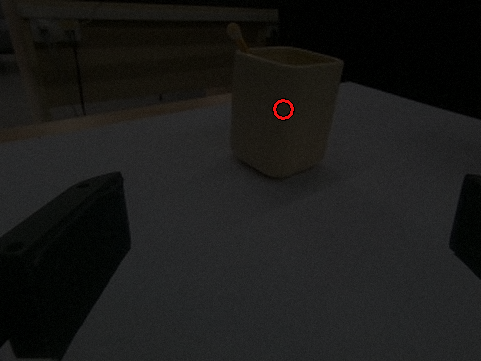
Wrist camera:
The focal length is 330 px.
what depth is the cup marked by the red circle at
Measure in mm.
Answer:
around 282 mm
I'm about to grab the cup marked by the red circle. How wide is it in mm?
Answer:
around 100 mm
